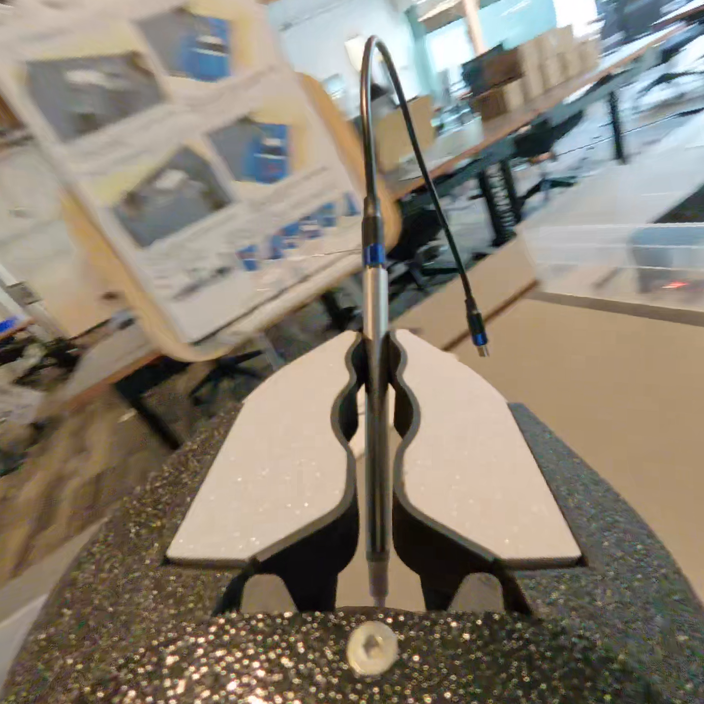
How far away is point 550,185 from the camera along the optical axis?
9.475 ft

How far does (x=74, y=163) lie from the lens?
1.486 feet

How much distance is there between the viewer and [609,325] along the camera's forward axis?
0.450 meters

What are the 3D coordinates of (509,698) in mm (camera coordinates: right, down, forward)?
(17, 38, 42)

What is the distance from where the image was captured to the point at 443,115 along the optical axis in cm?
430.4

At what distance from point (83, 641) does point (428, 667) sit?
4.4cm

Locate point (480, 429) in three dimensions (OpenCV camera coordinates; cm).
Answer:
(2.8, 1.7, 8.4)

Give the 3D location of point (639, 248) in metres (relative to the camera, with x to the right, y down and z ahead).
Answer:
(0.302, -0.106, 0.414)

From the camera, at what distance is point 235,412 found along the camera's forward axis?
0.304ft

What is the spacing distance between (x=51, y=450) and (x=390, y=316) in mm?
2919

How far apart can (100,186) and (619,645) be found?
54.9 cm

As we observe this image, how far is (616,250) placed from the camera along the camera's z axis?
17.19 inches

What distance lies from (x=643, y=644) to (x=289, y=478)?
0.058 meters

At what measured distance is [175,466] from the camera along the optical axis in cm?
7.9

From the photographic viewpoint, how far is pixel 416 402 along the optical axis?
93 mm

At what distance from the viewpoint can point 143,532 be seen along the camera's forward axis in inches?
2.64

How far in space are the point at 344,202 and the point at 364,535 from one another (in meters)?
0.394

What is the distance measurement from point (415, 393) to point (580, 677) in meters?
0.060
